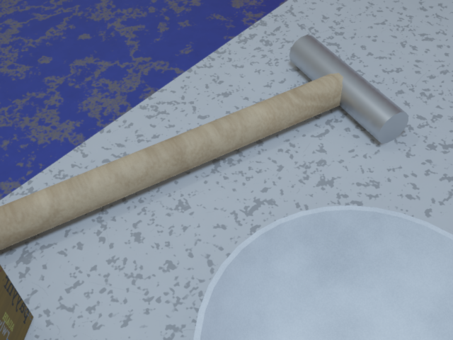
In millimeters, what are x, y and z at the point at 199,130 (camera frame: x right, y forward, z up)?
(-18, 363, 26)

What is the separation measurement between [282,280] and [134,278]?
0.088 m

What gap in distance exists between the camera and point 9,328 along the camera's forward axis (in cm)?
27.5

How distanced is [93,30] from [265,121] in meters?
1.632

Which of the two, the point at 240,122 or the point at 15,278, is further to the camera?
the point at 240,122

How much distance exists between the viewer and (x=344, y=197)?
13.83 inches

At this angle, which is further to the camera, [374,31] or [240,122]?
[374,31]

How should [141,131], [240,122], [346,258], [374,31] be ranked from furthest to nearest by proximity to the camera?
[374,31]
[141,131]
[240,122]
[346,258]

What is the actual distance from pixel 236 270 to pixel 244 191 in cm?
9.0

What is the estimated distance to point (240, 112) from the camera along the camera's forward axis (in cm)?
37.4

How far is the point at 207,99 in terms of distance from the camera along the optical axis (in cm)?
42.4

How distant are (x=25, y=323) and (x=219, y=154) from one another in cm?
15.9

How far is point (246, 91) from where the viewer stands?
0.429 m

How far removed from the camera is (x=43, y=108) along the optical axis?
5.225 ft

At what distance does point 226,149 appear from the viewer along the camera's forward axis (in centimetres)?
36.8

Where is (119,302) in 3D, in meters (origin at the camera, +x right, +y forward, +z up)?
(-0.061, 0.306, -0.075)

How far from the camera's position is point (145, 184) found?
35.0 centimetres

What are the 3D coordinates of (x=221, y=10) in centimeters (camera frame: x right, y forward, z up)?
(-1.6, 191.8, 56.8)

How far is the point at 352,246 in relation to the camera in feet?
0.978

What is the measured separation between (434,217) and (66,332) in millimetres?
230

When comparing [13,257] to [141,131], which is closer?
[13,257]

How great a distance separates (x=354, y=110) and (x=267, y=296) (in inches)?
6.39

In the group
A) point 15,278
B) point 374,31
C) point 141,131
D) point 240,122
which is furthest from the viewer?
point 374,31
